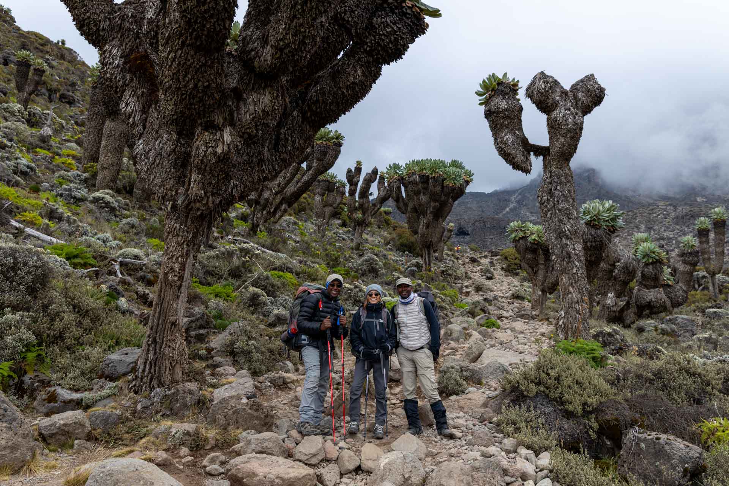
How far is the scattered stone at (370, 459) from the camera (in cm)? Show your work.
Opposite edges: (371, 443), (371, 472)
Physical size ~ 32.7 cm
Size in pixels = 472 - 443 = 29 px
Focal length ~ 360 px
Distance = focal length * physical size / size in pixels = 360 * 32.7 / 29 = 405.9 cm
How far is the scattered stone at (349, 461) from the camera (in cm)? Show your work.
Opposite edges: (345, 449), (345, 474)
Physical size ~ 27.3 cm
Size in pixels = 474 - 449 = 25 px
Distance = focal length * physical size / size in pixels = 360 * 27.3 / 25 = 393.1 cm
